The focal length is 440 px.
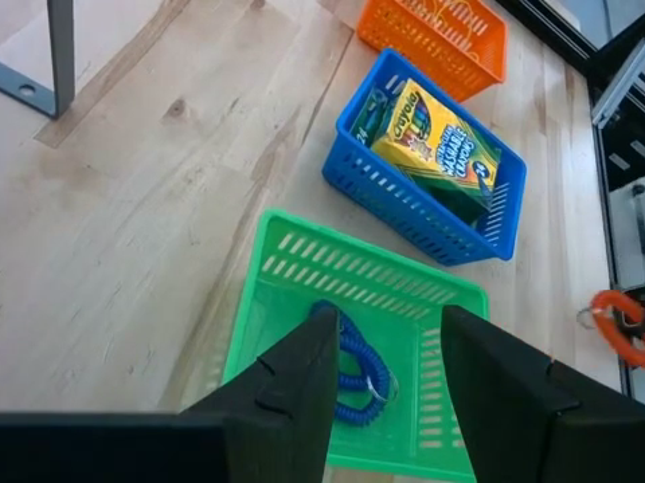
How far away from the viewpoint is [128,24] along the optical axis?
0.958 ft

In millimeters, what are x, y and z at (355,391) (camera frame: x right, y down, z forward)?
(19, 86, 249)

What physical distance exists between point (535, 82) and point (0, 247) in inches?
23.02

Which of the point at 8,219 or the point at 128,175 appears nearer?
the point at 8,219

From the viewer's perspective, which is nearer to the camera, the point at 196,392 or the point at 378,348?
the point at 196,392

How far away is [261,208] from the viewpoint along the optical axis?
0.280 m

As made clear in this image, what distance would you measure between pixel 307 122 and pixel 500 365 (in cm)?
28.3

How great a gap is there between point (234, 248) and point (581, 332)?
32.4 cm

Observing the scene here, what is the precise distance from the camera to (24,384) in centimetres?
19.2

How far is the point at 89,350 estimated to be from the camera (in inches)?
8.15

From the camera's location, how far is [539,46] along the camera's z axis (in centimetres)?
60.7

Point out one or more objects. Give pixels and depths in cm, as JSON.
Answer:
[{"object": "yellow-green crayon box", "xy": [438, 134], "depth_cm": 31.2}]

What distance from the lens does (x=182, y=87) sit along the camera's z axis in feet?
0.956

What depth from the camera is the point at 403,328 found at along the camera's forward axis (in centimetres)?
28.9

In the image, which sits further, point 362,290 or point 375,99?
point 375,99

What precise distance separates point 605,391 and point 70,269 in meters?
0.227

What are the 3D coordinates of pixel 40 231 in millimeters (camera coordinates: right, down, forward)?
(-136, -5, 219)

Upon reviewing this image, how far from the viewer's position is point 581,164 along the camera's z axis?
51.8 centimetres
